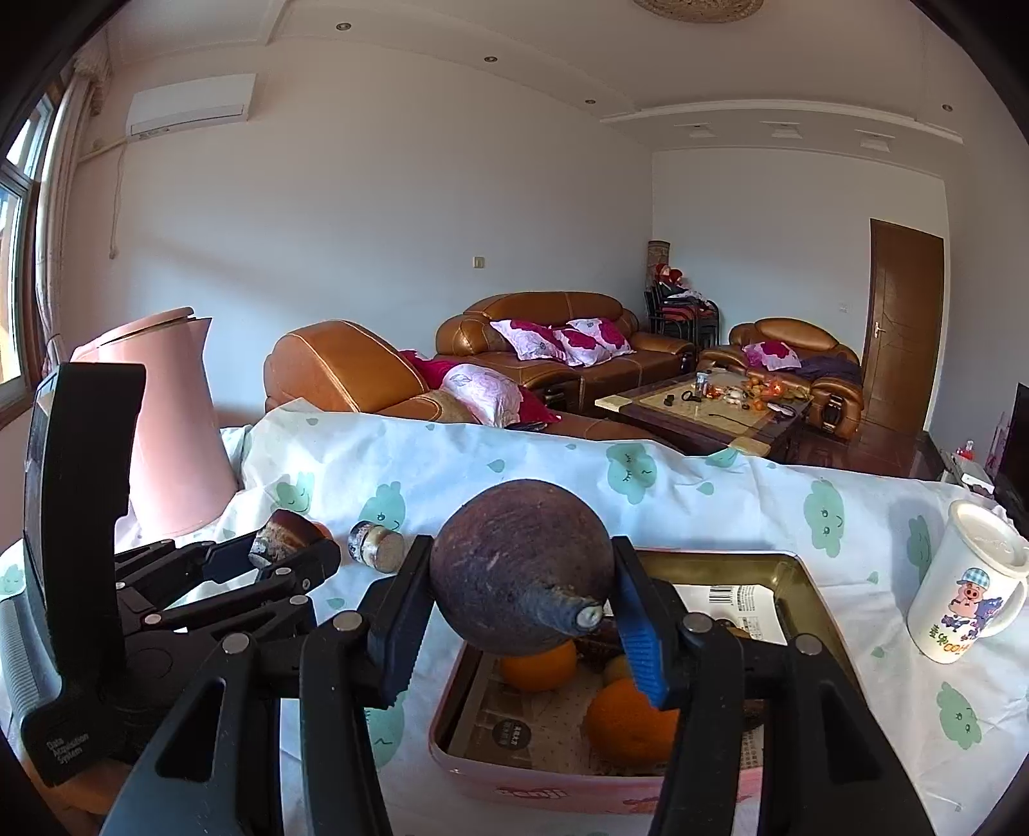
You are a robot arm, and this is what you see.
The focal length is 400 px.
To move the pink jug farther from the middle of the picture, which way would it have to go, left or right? left
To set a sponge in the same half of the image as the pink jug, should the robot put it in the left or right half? left
